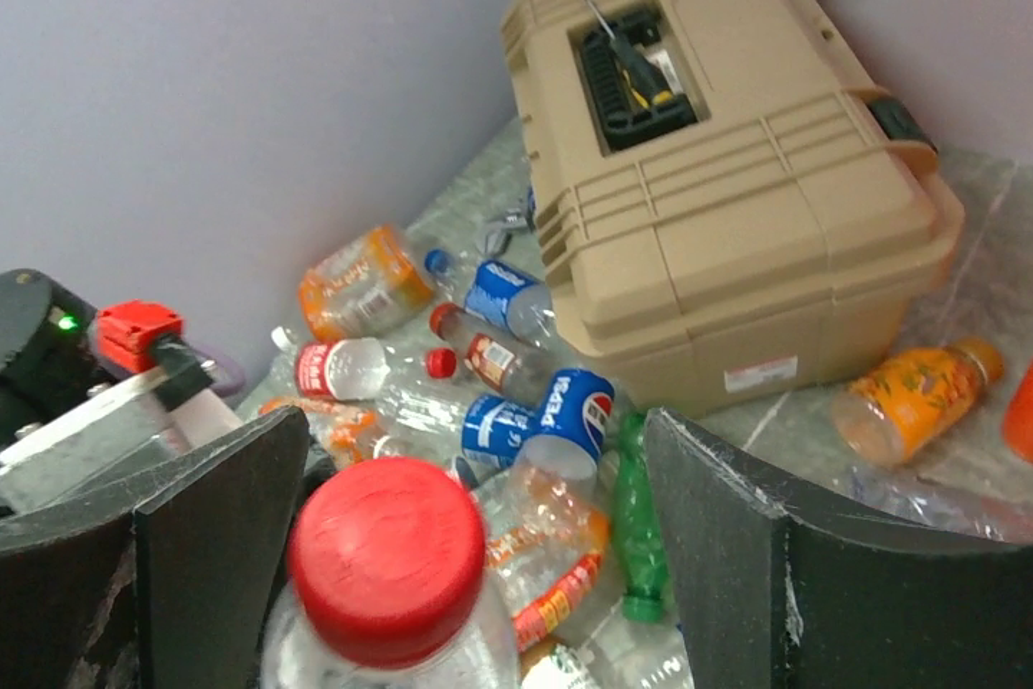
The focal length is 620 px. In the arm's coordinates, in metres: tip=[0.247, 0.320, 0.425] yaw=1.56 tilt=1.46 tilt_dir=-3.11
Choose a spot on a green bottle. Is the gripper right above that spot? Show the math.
Green bottle: at (633, 523)
Going straight down, the gripper lands at: (646, 588)
Error right in the image ≈ -0.033 m
Error up in the image ≈ 0.081 m
Image right, in the arm's axes = (cos(yaw), sin(yaw)) = (cos(1.56), sin(1.56)) = (0.011, 1.000)
Image up, in the arm's axes = (-sin(yaw), cos(yaw)) = (-1.000, 0.011)
Move = error right × image right + error up × image up = -0.033 × (0.011, 1.000) + 0.081 × (-1.000, 0.011) = (-0.081, -0.032) m
Target = tip + move = (0.247, 0.320) + (-0.081, -0.032) = (0.166, 0.288) m
Distance to move = √((-0.081)² + (-0.032)²) = 0.087 m
Lined up (within 0.02 m)? 0.087 ≥ 0.02, so no
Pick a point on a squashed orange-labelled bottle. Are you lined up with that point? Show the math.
Squashed orange-labelled bottle: at (911, 398)
Going straight down, the gripper lands at: (646, 588)
Error right in the image ≈ 0.173 m
Error up in the image ≈ 0.137 m
Image right, in the arm's axes = (cos(yaw), sin(yaw)) = (cos(1.56), sin(1.56)) = (0.011, 1.000)
Image up, in the arm's axes = (-sin(yaw), cos(yaw)) = (-1.000, 0.011)
Move = error right × image right + error up × image up = 0.173 × (0.011, 1.000) + 0.137 × (-1.000, 0.011) = (-0.135, 0.175) m
Target = tip + move = (0.247, 0.320) + (-0.135, 0.175) = (0.112, 0.495) m
Distance to move = √((-0.135)² + 0.175²) = 0.221 m
Lined up (within 0.02 m)? 0.221 ≥ 0.02, so no
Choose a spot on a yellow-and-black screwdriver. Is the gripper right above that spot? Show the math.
Yellow-and-black screwdriver: at (642, 72)
Going straight down, the gripper lands at: (646, 588)
Error right in the image ≈ 0.048 m
Error up in the image ≈ 0.359 m
Image right, in the arm's axes = (cos(yaw), sin(yaw)) = (cos(1.56), sin(1.56)) = (0.011, 1.000)
Image up, in the arm's axes = (-sin(yaw), cos(yaw)) = (-1.000, 0.011)
Move = error right × image right + error up × image up = 0.048 × (0.011, 1.000) + 0.359 × (-1.000, 0.011) = (-0.358, 0.052) m
Target = tip + move = (0.247, 0.320) + (-0.358, 0.052) = (-0.111, 0.372) m
Distance to move = √((-0.358)² + 0.052²) = 0.362 m
Lined up (within 0.02 m)? 0.362 ≥ 0.02, so no
